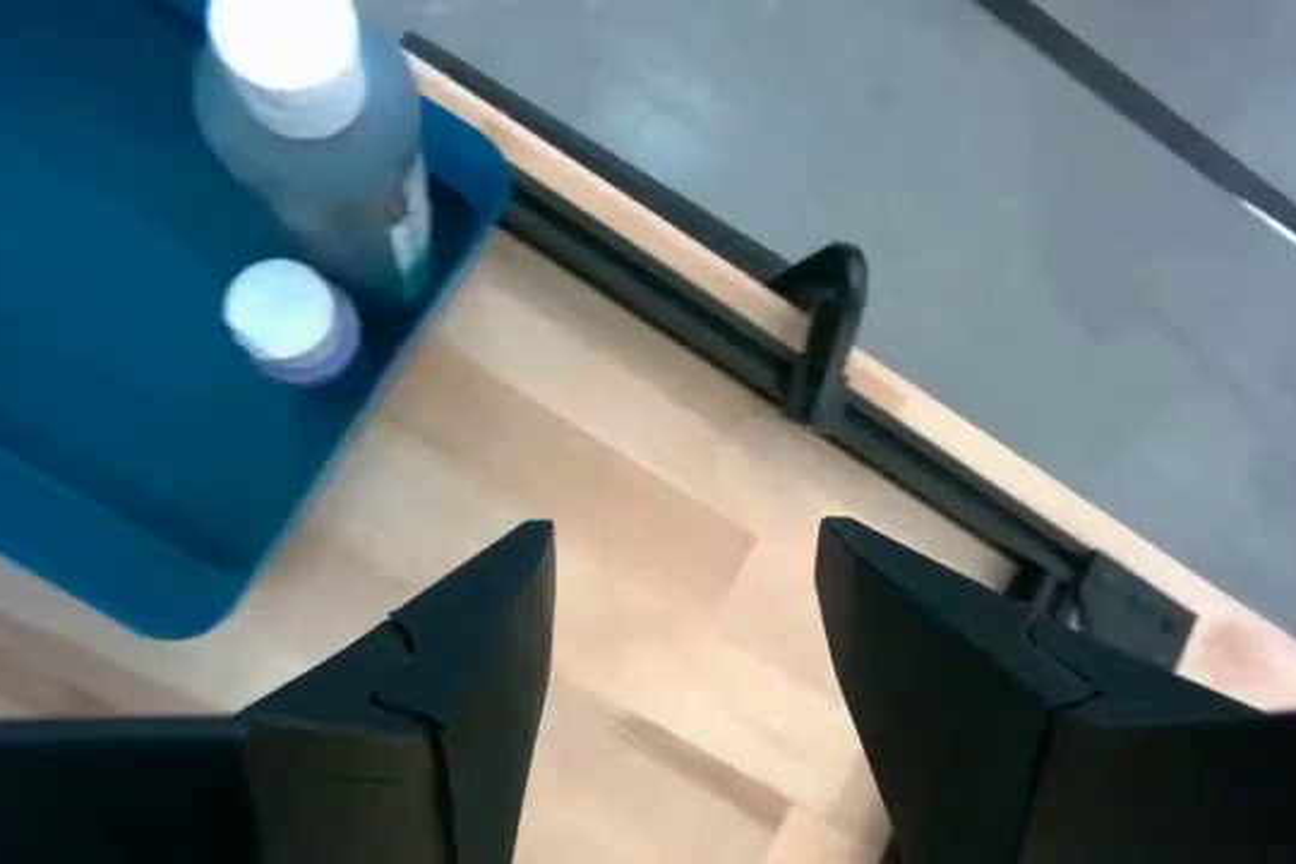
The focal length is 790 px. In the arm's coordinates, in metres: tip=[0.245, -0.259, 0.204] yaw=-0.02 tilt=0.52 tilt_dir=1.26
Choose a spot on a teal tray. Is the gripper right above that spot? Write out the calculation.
Teal tray: pixel (82, 430)
Where the gripper would land: (570, 540)
Offset right in the image ≈ -0.181 m
Offset up in the image ≈ 0.038 m
Image right, in the arm's axes = (cos(yaw), sin(yaw)) = (cos(-0.02), sin(-0.02)) = (1.000, -0.020)
Image up, in the arm's axes = (-sin(yaw), cos(yaw)) = (0.020, 1.000)
Move = offset right × image right + offset up × image up = -0.181 × (1.000, -0.020) + 0.038 × (0.020, 1.000) = (-0.180, 0.042) m
New position = tip + move = (0.245, -0.259) + (-0.180, 0.042) = (0.065, -0.217) m
Length of the move = √((-0.180)² + 0.042²) = 0.185 m
Lined up (within 0.02 m)? 0.185 ≥ 0.02, so no
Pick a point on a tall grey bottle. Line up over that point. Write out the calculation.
Tall grey bottle: pixel (306, 82)
Where the gripper would land: (570, 540)
Offset right in the image ≈ -0.068 m
Offset up in the image ≈ 0.090 m
Image right, in the arm's axes = (cos(yaw), sin(yaw)) = (cos(-0.02), sin(-0.02)) = (1.000, -0.020)
Image up, in the arm's axes = (-sin(yaw), cos(yaw)) = (0.020, 1.000)
Move = offset right × image right + offset up × image up = -0.068 × (1.000, -0.020) + 0.090 × (0.020, 1.000) = (-0.066, 0.091) m
New position = tip + move = (0.245, -0.259) + (-0.066, 0.091) = (0.179, -0.168) m
Length of the move = √((-0.066)² + 0.091²) = 0.112 m
Lined up already (within 0.02 m)? 0.112 ≥ 0.02, so no
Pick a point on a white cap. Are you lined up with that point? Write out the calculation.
White cap: pixel (284, 39)
Where the gripper would land: (570, 540)
Offset right in the image ≈ -0.072 m
Offset up in the image ≈ 0.098 m
Image right, in the arm's axes = (cos(yaw), sin(yaw)) = (cos(-0.02), sin(-0.02)) = (1.000, -0.020)
Image up, in the arm's axes = (-sin(yaw), cos(yaw)) = (0.020, 1.000)
Move = offset right × image right + offset up × image up = -0.072 × (1.000, -0.020) + 0.098 × (0.020, 1.000) = (-0.070, 0.099) m
New position = tip + move = (0.245, -0.259) + (-0.070, 0.099) = (0.175, -0.160) m
Length of the move = √((-0.070)² + 0.099²) = 0.121 m
Lined up (within 0.02 m)? 0.121 ≥ 0.02, so no
